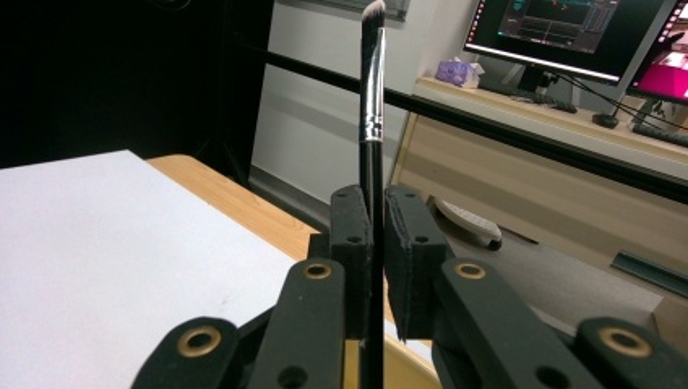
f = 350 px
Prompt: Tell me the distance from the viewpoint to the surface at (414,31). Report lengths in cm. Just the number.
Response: 124.6

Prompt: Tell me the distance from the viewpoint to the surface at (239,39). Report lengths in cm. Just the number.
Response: 134.5

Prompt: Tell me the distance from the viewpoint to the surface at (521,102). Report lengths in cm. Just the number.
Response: 123.2

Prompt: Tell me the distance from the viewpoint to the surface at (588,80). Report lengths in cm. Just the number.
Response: 133.4

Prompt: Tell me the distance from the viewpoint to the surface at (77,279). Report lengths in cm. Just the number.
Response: 30.9

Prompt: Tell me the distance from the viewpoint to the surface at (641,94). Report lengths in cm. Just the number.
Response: 126.5

